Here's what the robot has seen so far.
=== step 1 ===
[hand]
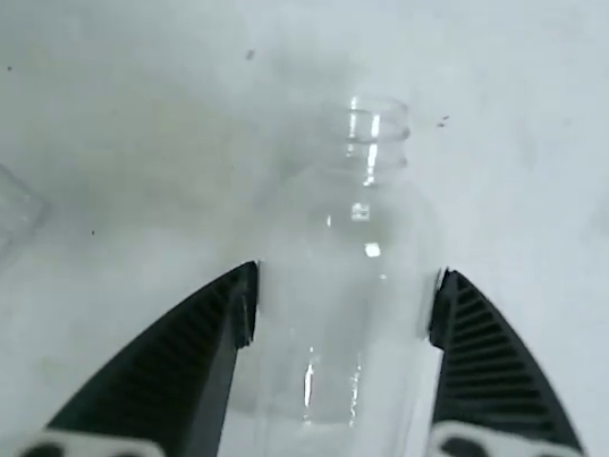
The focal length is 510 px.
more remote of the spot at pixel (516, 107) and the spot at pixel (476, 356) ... spot at pixel (516, 107)
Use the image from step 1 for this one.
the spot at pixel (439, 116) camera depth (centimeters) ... 14.7
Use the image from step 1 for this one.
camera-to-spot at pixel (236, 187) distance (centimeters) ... 15.2
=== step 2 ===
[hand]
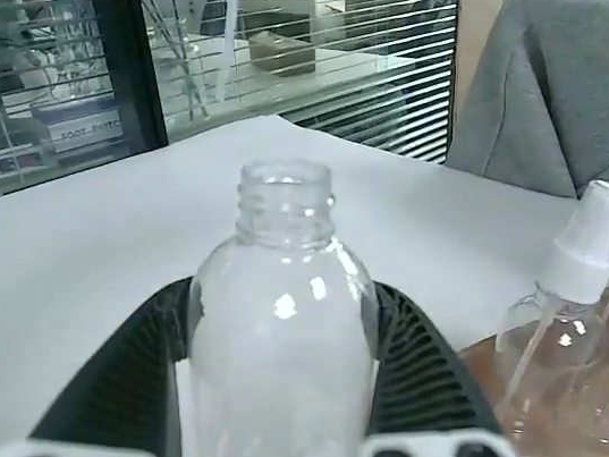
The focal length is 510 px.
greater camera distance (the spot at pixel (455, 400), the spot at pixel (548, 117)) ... spot at pixel (548, 117)
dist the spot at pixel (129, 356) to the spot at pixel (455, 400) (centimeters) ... 6.3
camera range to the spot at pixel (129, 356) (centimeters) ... 10.2
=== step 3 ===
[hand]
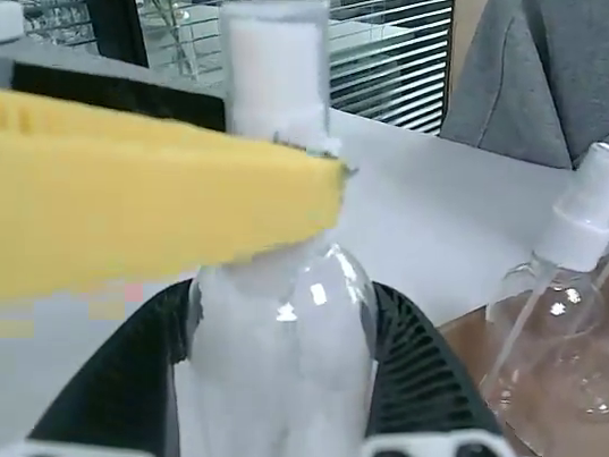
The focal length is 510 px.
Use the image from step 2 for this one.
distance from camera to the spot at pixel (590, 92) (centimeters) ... 46.3
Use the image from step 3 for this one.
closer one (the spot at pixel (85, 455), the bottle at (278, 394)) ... spot at pixel (85, 455)
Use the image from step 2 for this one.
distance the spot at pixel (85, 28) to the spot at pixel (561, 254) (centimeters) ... 83.6
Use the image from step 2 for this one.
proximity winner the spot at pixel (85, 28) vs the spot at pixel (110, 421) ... spot at pixel (110, 421)
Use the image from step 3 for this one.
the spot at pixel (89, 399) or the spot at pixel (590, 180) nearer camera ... spot at pixel (89, 399)
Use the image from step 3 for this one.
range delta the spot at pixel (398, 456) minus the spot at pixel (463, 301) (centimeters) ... -31.1
